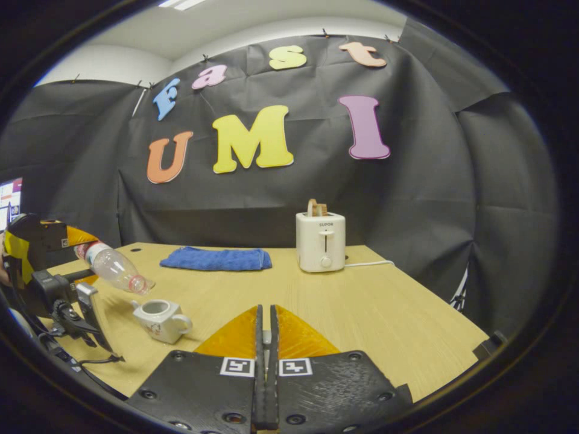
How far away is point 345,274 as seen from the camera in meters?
0.471

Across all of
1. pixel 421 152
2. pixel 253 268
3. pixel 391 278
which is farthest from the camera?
pixel 421 152

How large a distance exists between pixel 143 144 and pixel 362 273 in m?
1.360

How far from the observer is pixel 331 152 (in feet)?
2.155

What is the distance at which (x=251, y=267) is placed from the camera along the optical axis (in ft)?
1.705

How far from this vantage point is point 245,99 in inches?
29.23

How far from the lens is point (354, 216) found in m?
0.692

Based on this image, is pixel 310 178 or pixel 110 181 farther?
pixel 110 181

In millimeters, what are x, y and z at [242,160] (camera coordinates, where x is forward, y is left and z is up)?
(757, 194, 270)

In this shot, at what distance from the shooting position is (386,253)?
666 mm

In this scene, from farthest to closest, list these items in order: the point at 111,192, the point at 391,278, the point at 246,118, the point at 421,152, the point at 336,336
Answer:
the point at 111,192 > the point at 246,118 > the point at 421,152 > the point at 391,278 > the point at 336,336

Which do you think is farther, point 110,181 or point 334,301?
point 110,181

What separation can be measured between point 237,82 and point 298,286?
1088 millimetres

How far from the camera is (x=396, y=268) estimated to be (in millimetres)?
471

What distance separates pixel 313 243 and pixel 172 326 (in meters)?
0.386

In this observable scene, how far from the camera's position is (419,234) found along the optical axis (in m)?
0.608

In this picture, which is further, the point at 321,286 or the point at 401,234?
the point at 401,234

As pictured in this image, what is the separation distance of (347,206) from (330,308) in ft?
1.527

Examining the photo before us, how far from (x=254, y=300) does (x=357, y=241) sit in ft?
1.661

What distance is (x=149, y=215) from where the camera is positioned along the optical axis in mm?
837

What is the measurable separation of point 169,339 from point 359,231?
2.288ft

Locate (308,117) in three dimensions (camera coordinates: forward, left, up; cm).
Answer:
(67.5, -8.6, 45.3)

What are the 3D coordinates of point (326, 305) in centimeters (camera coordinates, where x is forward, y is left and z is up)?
(32.0, -7.3, -18.7)
